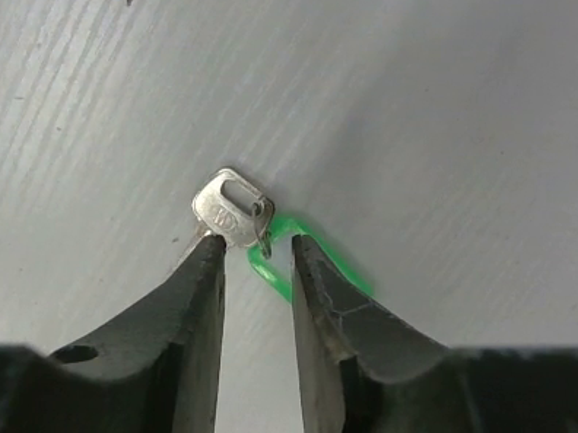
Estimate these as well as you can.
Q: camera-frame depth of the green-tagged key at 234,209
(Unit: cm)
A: 17.9 centimetres
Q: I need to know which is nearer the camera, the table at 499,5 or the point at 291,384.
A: the table at 499,5
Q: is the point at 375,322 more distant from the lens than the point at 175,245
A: no
